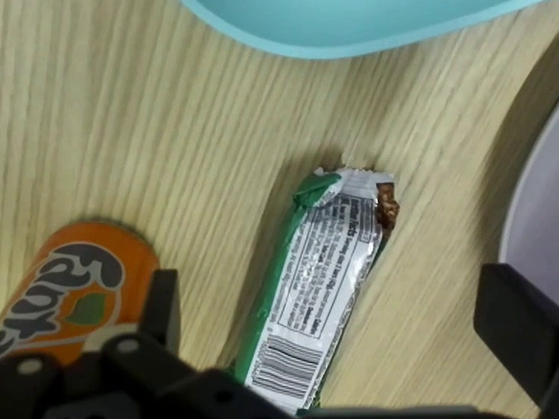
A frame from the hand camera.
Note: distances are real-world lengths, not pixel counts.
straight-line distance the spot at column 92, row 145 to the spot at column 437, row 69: 13.6 cm
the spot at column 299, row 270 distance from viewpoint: 22.0 cm
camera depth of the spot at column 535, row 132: 22.5 cm
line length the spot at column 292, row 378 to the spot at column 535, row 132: 13.9 cm
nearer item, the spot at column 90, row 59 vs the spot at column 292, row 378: the spot at column 90, row 59
